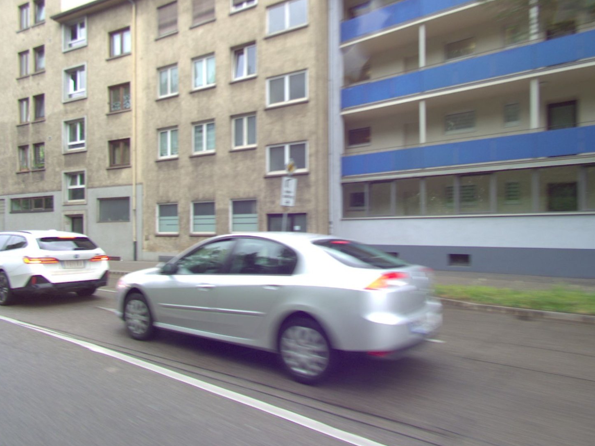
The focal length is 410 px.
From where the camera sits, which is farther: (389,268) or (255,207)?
(255,207)

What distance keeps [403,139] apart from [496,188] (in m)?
3.90

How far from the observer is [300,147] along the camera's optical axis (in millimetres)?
15666

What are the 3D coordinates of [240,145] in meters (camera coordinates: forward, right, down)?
(17.95, -2.53, -3.34)

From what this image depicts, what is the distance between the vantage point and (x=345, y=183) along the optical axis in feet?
53.1

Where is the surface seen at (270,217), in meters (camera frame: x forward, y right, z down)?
(16.28, -1.06, -0.23)

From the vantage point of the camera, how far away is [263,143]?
16372 mm

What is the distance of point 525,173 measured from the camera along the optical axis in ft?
44.9

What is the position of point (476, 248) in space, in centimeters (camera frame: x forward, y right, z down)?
(1326, 577, 79)

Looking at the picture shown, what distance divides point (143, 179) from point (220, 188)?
490 centimetres

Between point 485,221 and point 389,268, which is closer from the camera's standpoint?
point 389,268

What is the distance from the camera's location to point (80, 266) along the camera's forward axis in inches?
333

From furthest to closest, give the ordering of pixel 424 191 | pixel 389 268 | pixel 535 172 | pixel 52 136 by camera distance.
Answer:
pixel 52 136 > pixel 424 191 > pixel 535 172 > pixel 389 268

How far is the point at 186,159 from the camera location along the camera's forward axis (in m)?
18.4

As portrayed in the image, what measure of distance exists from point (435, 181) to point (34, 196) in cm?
2198

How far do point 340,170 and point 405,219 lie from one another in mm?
3241

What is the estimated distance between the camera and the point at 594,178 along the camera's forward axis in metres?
12.6

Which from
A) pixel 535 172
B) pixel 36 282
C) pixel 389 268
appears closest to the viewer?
pixel 389 268

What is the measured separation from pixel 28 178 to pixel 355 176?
19686mm

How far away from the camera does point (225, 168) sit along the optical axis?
17315 mm

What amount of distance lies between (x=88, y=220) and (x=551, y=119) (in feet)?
69.8

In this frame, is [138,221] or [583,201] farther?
[138,221]

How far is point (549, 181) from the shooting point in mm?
13305
